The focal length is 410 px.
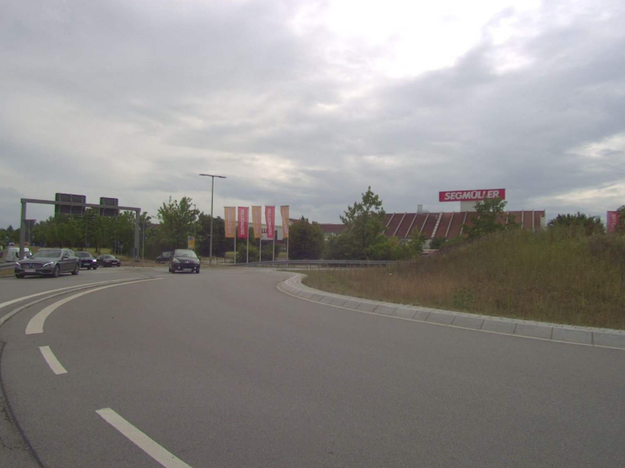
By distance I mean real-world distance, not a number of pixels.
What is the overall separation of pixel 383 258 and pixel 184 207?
33159 mm

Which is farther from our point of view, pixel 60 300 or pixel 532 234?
pixel 532 234

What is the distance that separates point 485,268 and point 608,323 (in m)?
6.13

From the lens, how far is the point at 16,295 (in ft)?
41.3

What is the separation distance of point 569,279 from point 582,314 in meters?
2.09

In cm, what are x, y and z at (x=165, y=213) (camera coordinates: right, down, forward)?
(-2396, -334, 6599)

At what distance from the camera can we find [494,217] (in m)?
54.2

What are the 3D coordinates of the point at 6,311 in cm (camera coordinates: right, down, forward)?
(-705, 174, 910)

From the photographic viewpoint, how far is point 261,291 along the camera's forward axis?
47.9 ft

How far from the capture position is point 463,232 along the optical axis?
5633cm

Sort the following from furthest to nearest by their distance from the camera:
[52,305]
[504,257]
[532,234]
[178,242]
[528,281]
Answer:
[178,242] → [532,234] → [504,257] → [528,281] → [52,305]

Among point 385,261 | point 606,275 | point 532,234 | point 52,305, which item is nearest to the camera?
point 52,305

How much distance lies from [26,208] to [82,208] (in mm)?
5169

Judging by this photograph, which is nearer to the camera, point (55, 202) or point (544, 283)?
point (544, 283)

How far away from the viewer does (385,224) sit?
168 feet

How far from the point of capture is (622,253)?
13.0 metres

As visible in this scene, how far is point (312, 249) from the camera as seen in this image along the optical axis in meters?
78.2

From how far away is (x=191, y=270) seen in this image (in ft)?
83.5

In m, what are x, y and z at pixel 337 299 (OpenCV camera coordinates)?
(0.61, 1.62, 10.69)

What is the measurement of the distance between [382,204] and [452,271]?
33.1 meters

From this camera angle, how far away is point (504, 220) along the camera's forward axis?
54579mm

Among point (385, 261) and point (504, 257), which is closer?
point (504, 257)

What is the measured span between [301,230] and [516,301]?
66617mm
